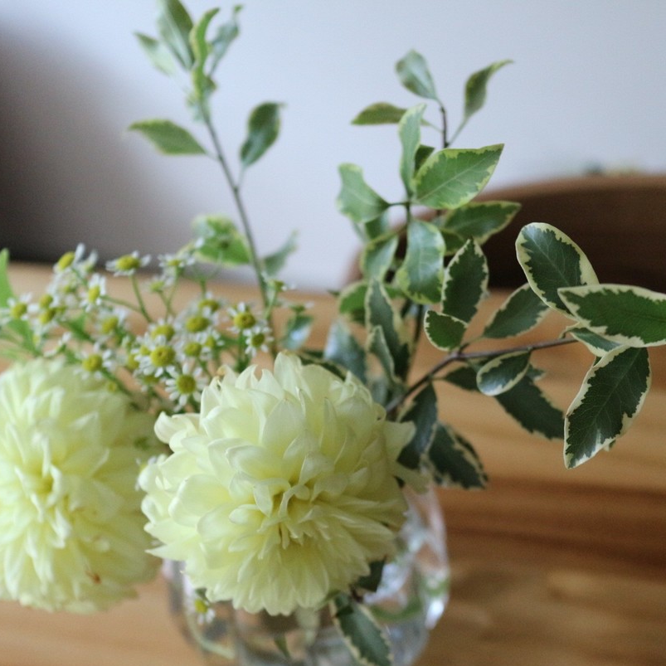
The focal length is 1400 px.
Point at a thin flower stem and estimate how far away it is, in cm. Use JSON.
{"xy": [473, 357], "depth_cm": 43.1}
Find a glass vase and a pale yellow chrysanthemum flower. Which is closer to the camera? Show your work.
Glass vase: pixel (313, 636), depth ≈ 48.2 cm
Pale yellow chrysanthemum flower: pixel (278, 488), depth ≈ 38.8 cm
Comparison: 38.8 < 48.2
Closer to the camera: pale yellow chrysanthemum flower
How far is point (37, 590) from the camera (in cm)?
42.4
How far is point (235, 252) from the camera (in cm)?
47.7
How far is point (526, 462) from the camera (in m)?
0.59
